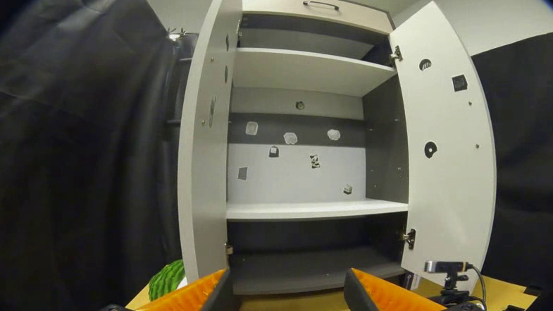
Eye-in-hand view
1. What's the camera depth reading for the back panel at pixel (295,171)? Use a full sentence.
From the viewpoint of this photo, the back panel at pixel (295,171) is 76.8 cm away.
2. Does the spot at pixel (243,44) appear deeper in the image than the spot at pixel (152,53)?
no
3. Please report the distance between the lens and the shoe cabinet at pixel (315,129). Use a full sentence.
The depth of the shoe cabinet at pixel (315,129) is 79.2 cm.
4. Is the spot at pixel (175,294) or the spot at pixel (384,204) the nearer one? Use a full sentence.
When the spot at pixel (175,294) and the spot at pixel (384,204) are compared by distance to the camera, the closer is the spot at pixel (175,294).
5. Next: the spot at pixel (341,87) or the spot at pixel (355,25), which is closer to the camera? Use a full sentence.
Of the spot at pixel (341,87) and the spot at pixel (355,25), the one in front from the camera's view is the spot at pixel (355,25).
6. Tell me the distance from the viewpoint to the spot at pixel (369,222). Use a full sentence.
The spot at pixel (369,222) has a depth from the camera of 70.7 cm.
